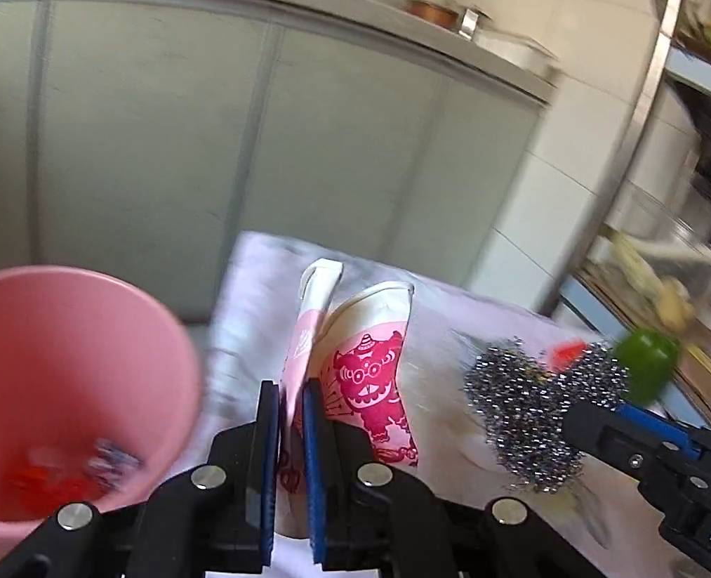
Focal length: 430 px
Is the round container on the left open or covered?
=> Open
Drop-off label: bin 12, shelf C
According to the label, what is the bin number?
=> Bin 12
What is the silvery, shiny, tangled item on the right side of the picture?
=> A metal scouring pad
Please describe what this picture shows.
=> A robotic gripper holds a crushed pink-and-white paper cup above a cloth-covered table, with a pink bucket on the left and a silvery metal scouring pad near a second gripper on the right.
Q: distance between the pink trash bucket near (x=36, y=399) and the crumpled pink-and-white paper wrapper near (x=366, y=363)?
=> 35.1 cm.
